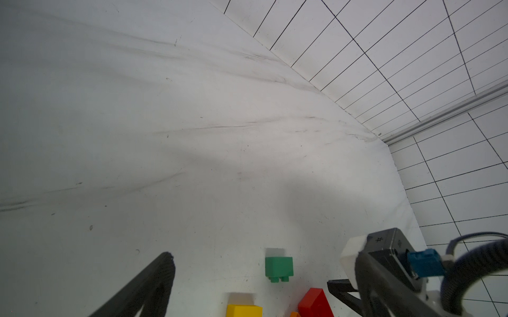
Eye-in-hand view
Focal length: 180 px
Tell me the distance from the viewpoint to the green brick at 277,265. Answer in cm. 20.5 centimeters
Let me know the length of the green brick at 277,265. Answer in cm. 3.5 centimeters
